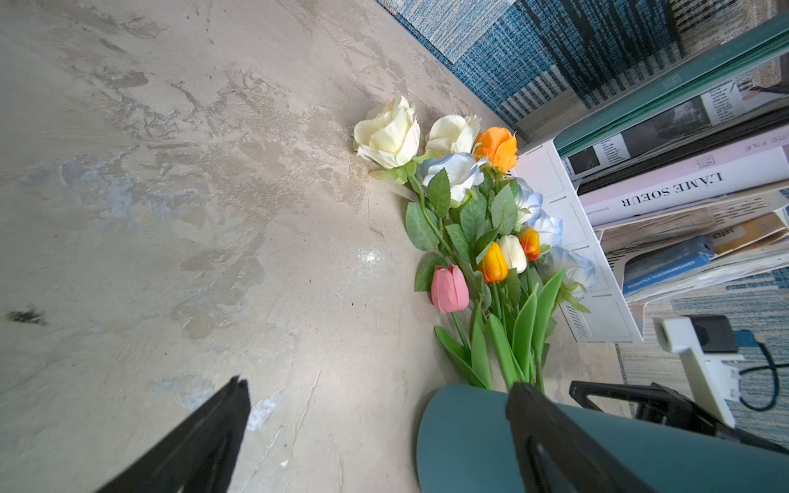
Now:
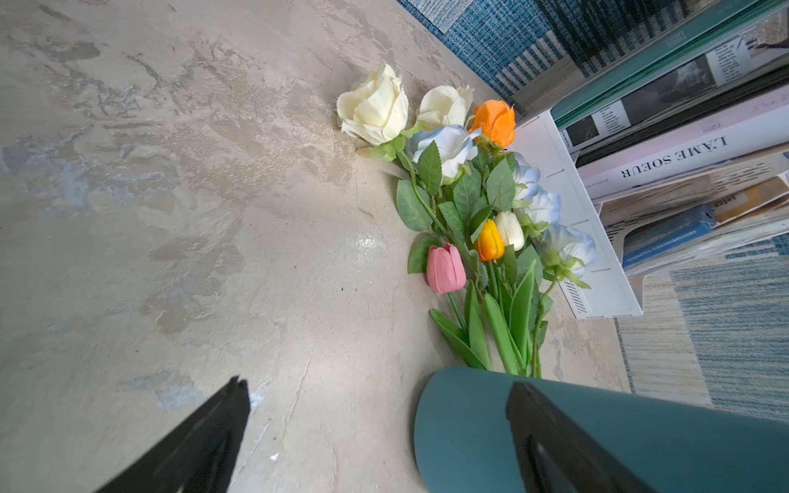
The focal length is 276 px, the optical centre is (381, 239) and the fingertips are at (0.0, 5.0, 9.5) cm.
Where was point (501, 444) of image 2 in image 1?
[502, 453]
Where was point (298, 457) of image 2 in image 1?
[306, 465]
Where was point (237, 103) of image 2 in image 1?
[263, 127]
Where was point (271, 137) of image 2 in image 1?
[293, 159]
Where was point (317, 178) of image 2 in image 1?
[333, 198]
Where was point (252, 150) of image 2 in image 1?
[276, 170]
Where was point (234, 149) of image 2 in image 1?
[259, 169]
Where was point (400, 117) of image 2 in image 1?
[412, 144]
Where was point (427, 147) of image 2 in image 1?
[437, 173]
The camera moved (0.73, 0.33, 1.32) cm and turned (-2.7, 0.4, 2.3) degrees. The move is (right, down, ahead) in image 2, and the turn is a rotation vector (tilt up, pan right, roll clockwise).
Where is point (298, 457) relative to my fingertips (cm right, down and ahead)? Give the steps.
Match in image 1: (306, 465)
Lens distortion: small
Without the rotation = (306, 465) rotated by (2.7, -0.4, -2.3) degrees = (315, 447)
Parallax in x = 315 - 298 = 17 px
Pixels from centre = 315 - 381 = -66 px
Depth = (focal length * move right - pixels from centre * move ahead) / parallax = (276 * 0.73 - (-66) * 1.32) / 17 = (201.48 - (-87.12)) / 17 = 288.6 / 17 = 17.0 cm
Right of the camera ≈ -5.1 cm
Down from the camera ≈ 12.6 cm
Offset = (right, down, depth) - fingertips = (-5.1, 12.6, 17.0) - (0.0, 5.0, 9.5) = (-5.1, 7.6, 7.5) cm
Between the fingers? no
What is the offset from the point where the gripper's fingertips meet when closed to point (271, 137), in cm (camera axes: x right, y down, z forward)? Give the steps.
Match in image 1: (293, 159)
Lens distortion: small
Without the rotation = (293, 159) rotated by (2.7, -0.4, -2.3) degrees = (286, 148)
Parallax in x = 286 - 271 = 15 px
Pixels from centre = 286 - 381 = -95 px
Depth = (focal length * move right - pixels from centre * move ahead) / parallax = (276 * 0.73 - (-95) * 1.32) / 15 = (201.48 - (-125.4)) / 15 = 326.88 / 15 = 21.8 cm
Right of the camera ≈ -8.6 cm
Down from the camera ≈ -7.5 cm
Offset = (right, down, depth) - fingertips = (-8.6, -7.5, 21.8) - (0.0, 5.0, 9.5) = (-8.6, -12.5, 12.3) cm
Between the fingers? no
